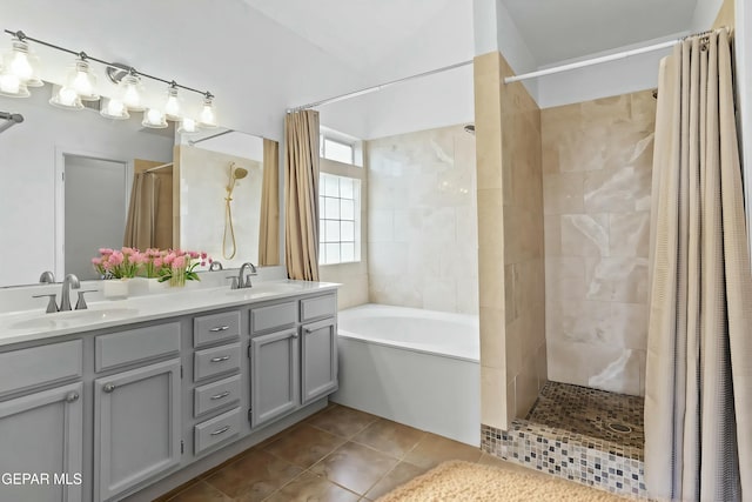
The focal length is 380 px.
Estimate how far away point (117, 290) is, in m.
2.086
